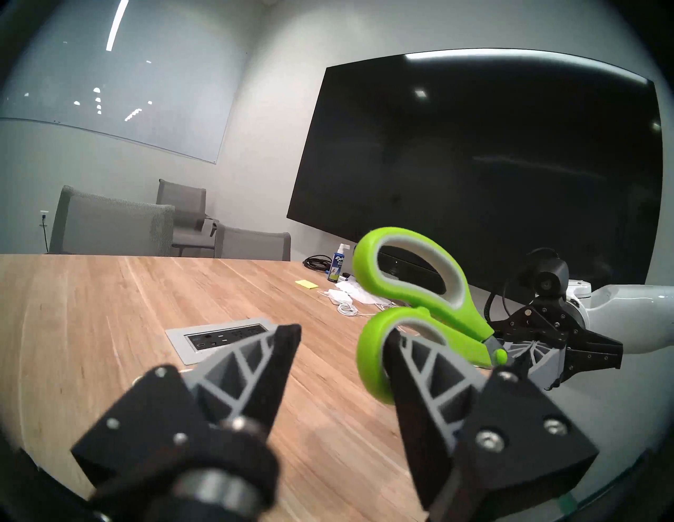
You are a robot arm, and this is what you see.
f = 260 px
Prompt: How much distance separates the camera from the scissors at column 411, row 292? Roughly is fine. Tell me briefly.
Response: 115 mm, roughly.

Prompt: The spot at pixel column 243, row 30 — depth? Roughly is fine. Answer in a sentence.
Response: That's 2196 mm.

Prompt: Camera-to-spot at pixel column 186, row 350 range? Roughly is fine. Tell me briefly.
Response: Maybe 443 mm.

